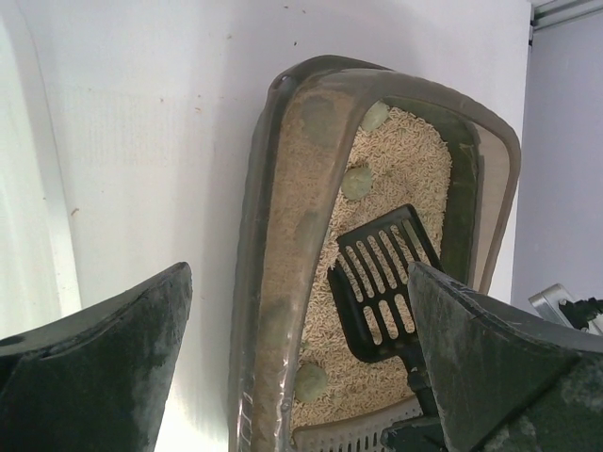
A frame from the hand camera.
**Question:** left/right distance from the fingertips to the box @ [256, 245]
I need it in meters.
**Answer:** Maybe 0.028 m to the left.

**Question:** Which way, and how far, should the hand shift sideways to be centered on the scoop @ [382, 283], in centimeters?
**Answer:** It comes to 7.0 cm to the right.

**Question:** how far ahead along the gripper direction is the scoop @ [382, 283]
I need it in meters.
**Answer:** Something like 0.085 m.

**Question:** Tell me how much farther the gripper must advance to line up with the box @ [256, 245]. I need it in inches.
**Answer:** Still 2.5 in.

